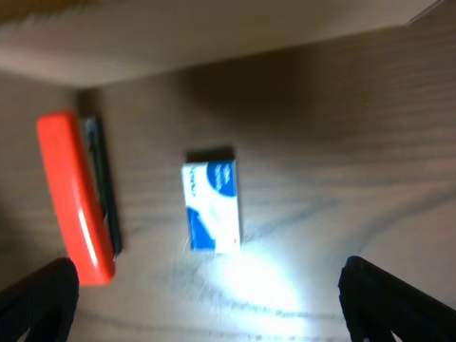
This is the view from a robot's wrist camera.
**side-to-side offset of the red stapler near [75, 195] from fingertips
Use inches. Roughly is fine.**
About 3 in left, I think.

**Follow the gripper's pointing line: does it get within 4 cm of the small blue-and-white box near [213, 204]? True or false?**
true

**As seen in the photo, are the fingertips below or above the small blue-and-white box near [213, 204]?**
In the photo, the fingertips are below the small blue-and-white box near [213, 204].

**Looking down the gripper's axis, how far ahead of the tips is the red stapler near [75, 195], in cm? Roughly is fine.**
About 7 cm, forward only.

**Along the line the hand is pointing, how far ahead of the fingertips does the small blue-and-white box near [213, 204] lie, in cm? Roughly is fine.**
About 8 cm.

